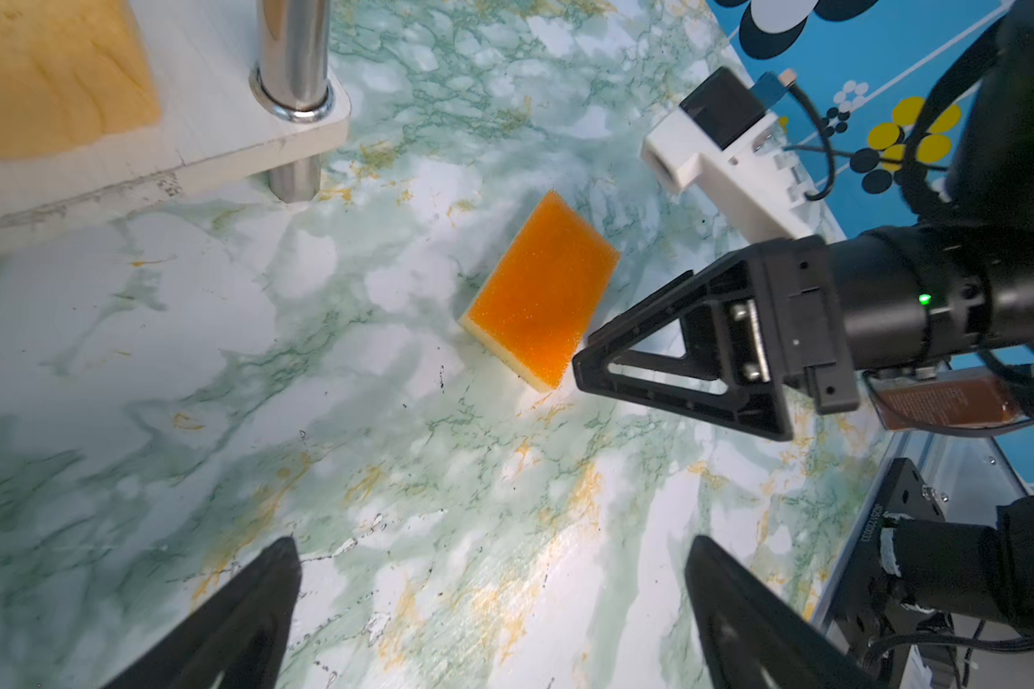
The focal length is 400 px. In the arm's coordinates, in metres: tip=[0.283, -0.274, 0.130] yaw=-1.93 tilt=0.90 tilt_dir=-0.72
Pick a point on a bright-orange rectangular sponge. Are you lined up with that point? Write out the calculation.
Bright-orange rectangular sponge: pixel (531, 311)
Going straight down, the gripper lands at: (387, 522)
Error right in the picture: about 0.072 m
Error up in the picture: about 0.107 m
Picture right, in the arm's axes = (cos(yaw), sin(yaw)) = (cos(-1.93), sin(-1.93)) = (-0.352, -0.936)
Picture up, in the arm's axes = (-sin(yaw), cos(yaw)) = (0.936, -0.352)
Move = error right * picture right + error up * picture up = 0.072 * (-0.352, -0.936) + 0.107 * (0.936, -0.352) = (0.075, -0.105) m
Goal = tip + move = (0.283, -0.274) + (0.075, -0.105) = (0.358, -0.379) m
Length of the move = sqrt(0.075^2 + (-0.105)^2) = 0.129 m
Lined up (within 0.02 m)? 0.129 >= 0.02, so no
